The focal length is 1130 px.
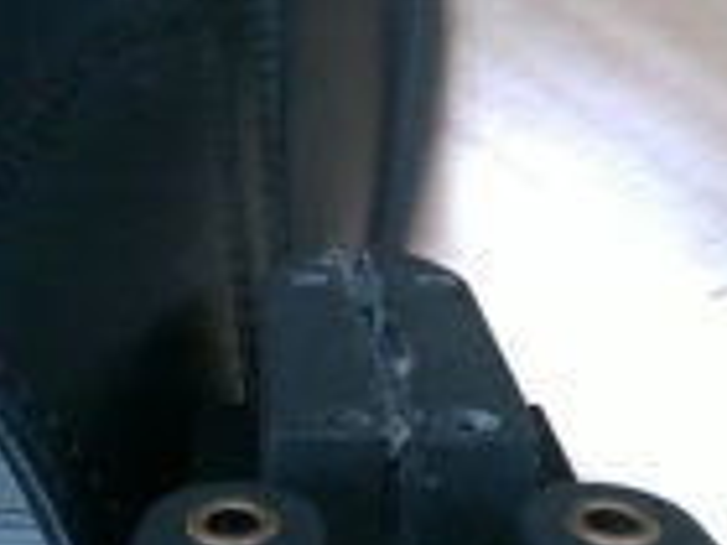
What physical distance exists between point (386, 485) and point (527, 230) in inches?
3.59

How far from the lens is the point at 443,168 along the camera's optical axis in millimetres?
170

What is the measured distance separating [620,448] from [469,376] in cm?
7.4

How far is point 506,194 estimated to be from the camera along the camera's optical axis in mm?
166

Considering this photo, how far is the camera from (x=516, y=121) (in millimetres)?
169

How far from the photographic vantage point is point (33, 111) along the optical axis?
0.263 feet

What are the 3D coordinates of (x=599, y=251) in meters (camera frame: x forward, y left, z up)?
(0.161, -0.032, 0.003)

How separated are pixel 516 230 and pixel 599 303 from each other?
0.02 meters

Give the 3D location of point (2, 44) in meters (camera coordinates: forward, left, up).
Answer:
(0.081, 0.027, 0.017)

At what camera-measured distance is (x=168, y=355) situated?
8.7 centimetres

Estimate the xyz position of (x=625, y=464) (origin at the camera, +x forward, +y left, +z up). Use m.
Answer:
(0.152, -0.034, -0.025)

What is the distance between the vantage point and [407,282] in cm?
9.9

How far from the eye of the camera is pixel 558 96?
169mm

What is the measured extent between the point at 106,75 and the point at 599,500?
48 millimetres

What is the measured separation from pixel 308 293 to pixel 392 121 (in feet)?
0.26

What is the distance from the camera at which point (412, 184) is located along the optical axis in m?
0.17

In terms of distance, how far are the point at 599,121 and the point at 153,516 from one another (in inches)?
4.45

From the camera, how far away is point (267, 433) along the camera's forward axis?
7.8 cm
